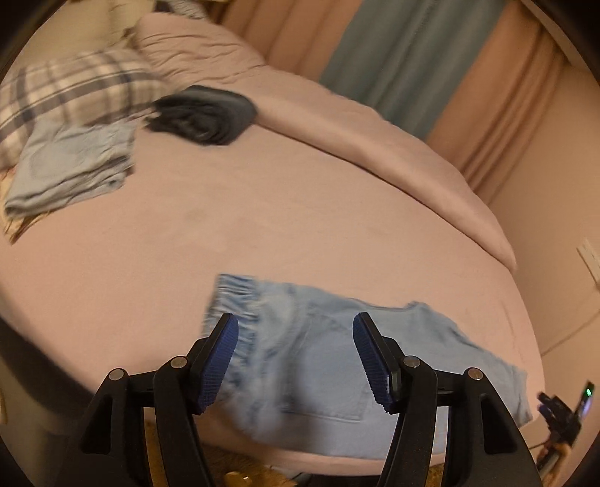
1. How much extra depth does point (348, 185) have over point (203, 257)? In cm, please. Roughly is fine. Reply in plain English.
Estimated 27 cm.
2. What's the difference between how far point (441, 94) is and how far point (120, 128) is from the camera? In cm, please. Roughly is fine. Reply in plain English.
Point (441, 94) is 69 cm farther back.
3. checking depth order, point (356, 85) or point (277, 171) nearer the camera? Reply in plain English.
Point (277, 171), by the look of it.
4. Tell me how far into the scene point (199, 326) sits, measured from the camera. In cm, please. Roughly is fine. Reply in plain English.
20 cm from the camera.
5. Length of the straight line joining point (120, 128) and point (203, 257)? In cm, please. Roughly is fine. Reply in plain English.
30 cm or so.
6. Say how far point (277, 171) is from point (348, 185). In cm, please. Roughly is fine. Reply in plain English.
The distance is about 18 cm.
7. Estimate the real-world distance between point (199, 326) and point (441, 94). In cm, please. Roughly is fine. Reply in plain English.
Approximately 161 cm.
